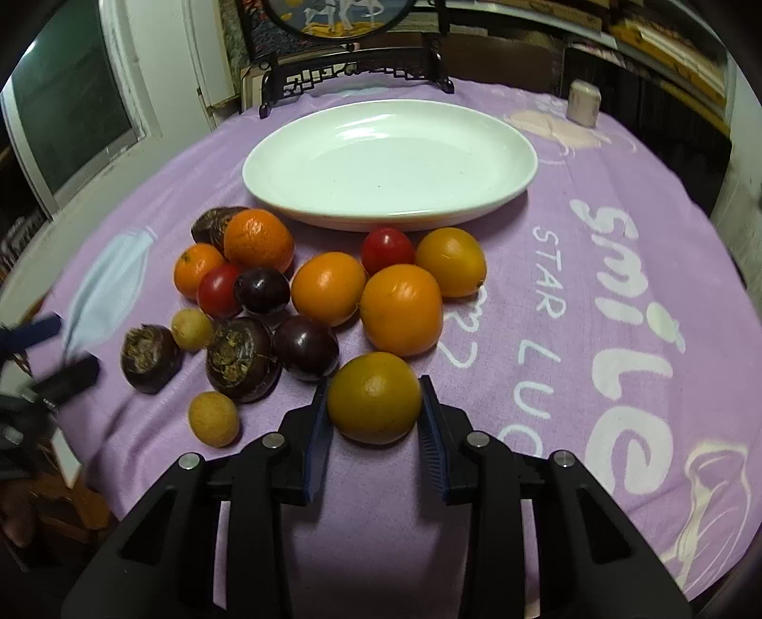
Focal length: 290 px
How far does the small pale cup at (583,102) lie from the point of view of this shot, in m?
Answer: 0.327 meters.
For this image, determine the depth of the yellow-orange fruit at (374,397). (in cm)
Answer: 9.6 centimeters.
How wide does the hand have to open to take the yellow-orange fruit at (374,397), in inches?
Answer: 1.4 inches.
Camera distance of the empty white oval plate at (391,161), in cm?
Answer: 24.1 centimeters.
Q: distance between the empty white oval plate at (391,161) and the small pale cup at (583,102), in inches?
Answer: 17.5 inches.
